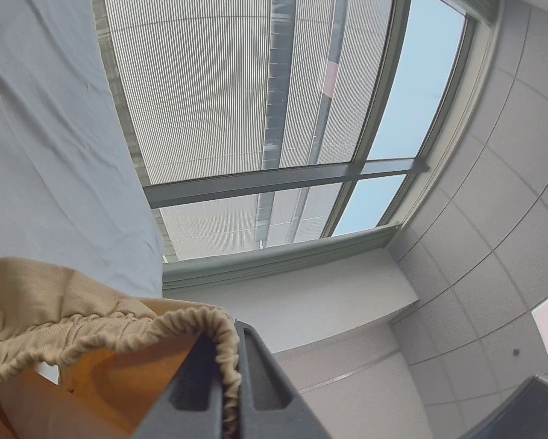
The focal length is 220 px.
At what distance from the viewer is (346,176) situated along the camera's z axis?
69.43 inches

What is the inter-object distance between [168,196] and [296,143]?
0.96 m

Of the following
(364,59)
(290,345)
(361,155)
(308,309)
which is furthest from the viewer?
(308,309)

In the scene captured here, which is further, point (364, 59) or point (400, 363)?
point (400, 363)

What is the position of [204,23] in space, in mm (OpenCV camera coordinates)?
(-276, -920, 782)

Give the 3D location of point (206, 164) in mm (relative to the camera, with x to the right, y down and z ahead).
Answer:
(-443, -366, 1404)

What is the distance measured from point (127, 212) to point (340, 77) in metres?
1.46

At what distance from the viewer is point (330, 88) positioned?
129.3 cm

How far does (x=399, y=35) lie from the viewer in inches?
42.37

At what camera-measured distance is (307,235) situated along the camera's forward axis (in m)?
2.32

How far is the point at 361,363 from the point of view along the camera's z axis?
254.0cm

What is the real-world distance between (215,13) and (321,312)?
2.52 meters

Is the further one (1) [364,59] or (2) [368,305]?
(2) [368,305]

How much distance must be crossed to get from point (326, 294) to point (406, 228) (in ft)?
4.15

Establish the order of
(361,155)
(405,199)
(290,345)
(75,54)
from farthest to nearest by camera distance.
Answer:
(405,199) → (290,345) → (361,155) → (75,54)

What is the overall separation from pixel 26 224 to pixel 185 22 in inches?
41.61

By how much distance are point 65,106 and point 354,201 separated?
2.30 metres

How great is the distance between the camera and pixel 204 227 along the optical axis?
5.545 ft

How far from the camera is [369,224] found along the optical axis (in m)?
2.73

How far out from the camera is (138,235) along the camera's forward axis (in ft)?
3.19

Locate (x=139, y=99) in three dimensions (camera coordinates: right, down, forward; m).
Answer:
(-0.678, -0.635, 0.915)

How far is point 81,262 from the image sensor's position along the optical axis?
1.434 feet

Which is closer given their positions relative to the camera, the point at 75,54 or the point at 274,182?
the point at 75,54
